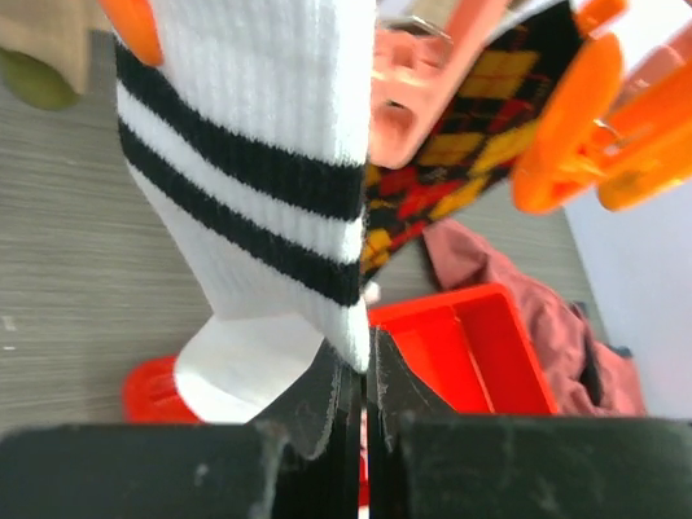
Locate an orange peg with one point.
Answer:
(125, 3)

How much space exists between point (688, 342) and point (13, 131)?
0.934 metres

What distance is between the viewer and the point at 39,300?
0.379 meters

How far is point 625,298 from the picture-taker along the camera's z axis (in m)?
0.881

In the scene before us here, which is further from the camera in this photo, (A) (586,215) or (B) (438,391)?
(A) (586,215)

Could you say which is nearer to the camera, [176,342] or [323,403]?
[323,403]

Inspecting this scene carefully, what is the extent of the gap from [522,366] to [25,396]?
1.569 ft

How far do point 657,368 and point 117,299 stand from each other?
2.738 ft

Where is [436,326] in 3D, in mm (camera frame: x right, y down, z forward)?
(108, 81, 604)

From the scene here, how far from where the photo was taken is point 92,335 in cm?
39.0

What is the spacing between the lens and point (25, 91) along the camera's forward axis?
431 mm

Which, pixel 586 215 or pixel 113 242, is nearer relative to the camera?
pixel 113 242

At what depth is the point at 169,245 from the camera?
456 mm

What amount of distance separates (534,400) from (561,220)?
462 millimetres

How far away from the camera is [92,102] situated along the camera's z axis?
46.8cm

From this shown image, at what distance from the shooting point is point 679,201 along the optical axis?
0.829 meters

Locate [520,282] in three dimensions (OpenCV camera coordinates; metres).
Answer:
(0.245, 0.033, 0.703)

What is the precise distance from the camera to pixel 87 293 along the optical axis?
0.400 metres
